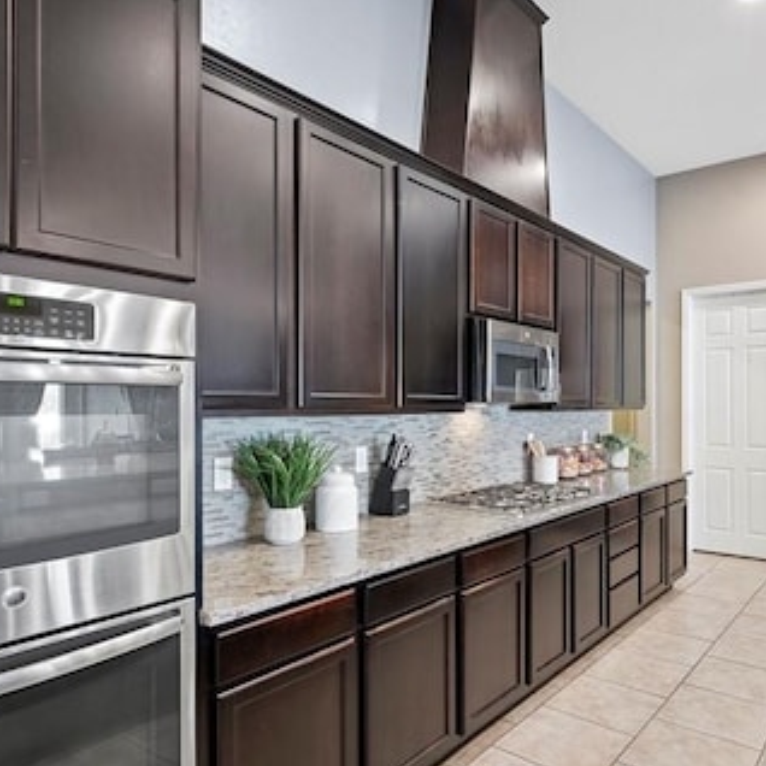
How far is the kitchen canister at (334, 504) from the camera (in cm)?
246.5
